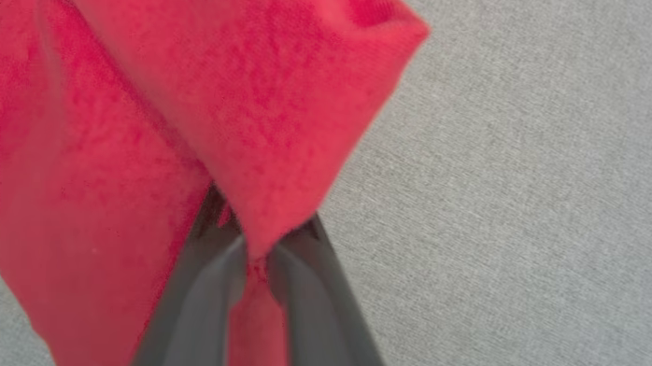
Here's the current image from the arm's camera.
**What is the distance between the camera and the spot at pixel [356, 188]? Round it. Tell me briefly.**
0.24 m.

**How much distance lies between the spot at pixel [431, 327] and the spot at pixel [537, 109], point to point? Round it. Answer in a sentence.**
They're about 0.13 m apart.

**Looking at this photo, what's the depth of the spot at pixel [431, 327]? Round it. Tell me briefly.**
Approximately 0.25 m.

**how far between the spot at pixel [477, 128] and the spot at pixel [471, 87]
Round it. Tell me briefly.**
roughly 0.02 m

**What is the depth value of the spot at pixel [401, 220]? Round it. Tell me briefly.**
Estimated at 0.25 m.

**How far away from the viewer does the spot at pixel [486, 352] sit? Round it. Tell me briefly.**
Approximately 0.26 m.

